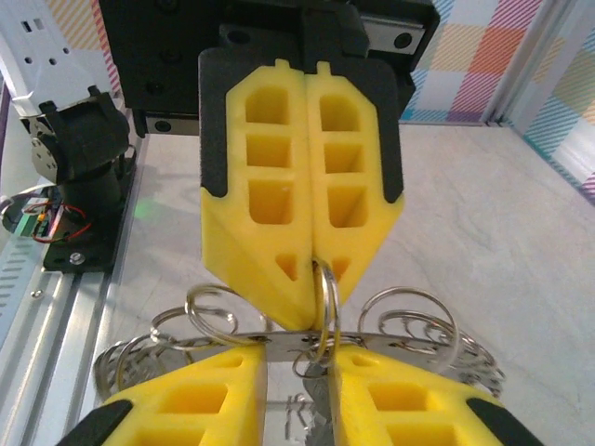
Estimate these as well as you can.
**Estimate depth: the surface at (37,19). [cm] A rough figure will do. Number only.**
31

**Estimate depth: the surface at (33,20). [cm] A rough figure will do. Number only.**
31

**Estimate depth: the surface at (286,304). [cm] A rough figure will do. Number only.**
8

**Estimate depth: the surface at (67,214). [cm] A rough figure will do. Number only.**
42

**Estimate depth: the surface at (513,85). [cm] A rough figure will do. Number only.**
77

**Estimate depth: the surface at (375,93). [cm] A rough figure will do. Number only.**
9

